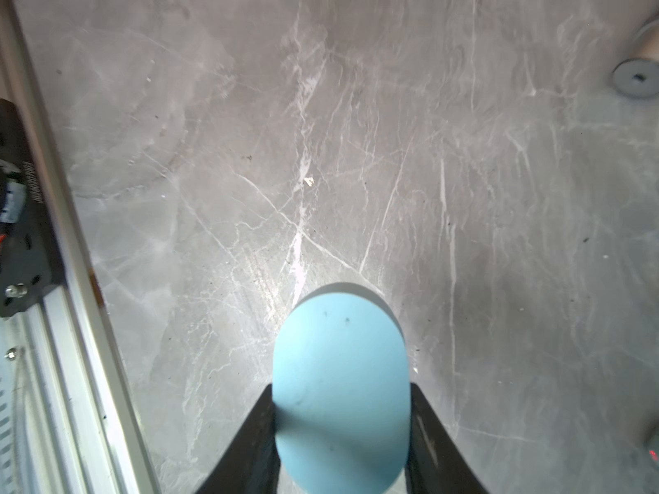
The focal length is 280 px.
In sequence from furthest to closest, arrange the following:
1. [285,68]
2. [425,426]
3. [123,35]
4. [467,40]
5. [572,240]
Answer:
1. [123,35]
2. [285,68]
3. [467,40]
4. [572,240]
5. [425,426]

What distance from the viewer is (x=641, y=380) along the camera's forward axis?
0.454ft

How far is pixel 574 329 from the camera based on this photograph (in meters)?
0.148

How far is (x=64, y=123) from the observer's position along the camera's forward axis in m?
0.275

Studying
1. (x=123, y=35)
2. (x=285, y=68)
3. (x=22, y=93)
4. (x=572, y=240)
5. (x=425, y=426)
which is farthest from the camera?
(x=22, y=93)

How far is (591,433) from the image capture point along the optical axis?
5.61 inches

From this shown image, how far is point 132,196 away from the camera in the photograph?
24.3 cm

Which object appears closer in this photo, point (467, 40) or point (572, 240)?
point (572, 240)

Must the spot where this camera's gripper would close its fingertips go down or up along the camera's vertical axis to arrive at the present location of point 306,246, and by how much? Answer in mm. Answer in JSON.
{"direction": "up", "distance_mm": 48}

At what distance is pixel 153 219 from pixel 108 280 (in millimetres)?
62

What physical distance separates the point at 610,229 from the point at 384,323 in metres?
0.162

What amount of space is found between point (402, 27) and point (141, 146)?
0.230 m

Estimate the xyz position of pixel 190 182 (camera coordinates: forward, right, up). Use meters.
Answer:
(0.228, -0.111, 0.049)

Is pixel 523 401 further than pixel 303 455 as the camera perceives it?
Yes

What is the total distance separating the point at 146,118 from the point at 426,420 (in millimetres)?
294

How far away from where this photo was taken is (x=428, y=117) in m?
0.181

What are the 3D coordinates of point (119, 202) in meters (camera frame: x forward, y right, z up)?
(0.246, -0.179, 0.036)

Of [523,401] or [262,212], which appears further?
[262,212]

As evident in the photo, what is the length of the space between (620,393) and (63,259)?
1.358ft

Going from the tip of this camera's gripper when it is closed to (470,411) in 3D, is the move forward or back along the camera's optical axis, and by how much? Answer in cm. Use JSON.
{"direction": "forward", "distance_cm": 6.3}

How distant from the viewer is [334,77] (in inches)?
7.96

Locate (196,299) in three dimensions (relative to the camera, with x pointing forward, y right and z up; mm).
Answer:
(216, -100, -37)

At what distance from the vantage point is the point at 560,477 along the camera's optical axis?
5.70 inches

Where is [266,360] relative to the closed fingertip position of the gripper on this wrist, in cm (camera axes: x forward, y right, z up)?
(10.0, -4.7, -2.6)

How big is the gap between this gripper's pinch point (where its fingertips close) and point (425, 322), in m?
0.093

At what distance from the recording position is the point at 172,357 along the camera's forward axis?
0.712ft

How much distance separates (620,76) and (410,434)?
8.17 inches
